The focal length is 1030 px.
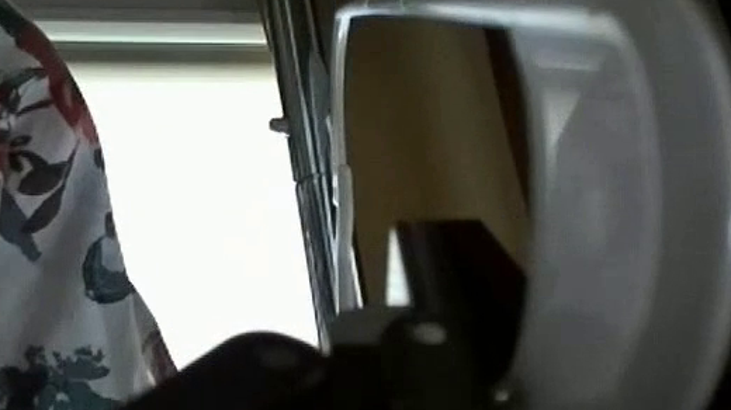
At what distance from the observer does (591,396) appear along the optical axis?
11.5 cm

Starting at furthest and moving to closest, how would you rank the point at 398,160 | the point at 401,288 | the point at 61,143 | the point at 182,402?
the point at 398,160 > the point at 61,143 > the point at 401,288 > the point at 182,402

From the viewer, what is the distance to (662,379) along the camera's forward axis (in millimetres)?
112

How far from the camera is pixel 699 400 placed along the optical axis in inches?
4.31

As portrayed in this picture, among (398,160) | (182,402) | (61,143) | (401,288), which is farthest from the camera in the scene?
(398,160)

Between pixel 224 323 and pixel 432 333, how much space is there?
1411 mm

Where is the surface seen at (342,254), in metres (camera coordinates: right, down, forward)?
(-0.011, 0.021, 0.446)

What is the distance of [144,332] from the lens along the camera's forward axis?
0.39 m

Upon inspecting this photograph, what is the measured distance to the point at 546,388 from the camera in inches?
4.92

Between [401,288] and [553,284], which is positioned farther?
[401,288]

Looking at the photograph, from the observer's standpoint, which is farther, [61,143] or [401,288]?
[61,143]

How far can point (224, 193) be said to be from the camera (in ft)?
5.26

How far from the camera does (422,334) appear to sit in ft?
0.42

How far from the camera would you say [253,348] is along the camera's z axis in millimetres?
121

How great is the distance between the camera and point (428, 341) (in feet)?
0.42

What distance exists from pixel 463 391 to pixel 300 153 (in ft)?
1.16

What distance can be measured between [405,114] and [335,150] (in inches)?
39.15

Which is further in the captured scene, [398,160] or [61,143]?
[398,160]

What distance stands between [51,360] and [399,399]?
0.28 meters

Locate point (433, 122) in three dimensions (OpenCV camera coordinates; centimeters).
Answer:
(9.0, -11.2, 141.6)

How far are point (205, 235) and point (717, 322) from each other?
1.48 metres

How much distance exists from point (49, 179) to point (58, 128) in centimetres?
1.9

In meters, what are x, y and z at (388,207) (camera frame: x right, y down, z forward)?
(0.030, 0.003, 1.432)
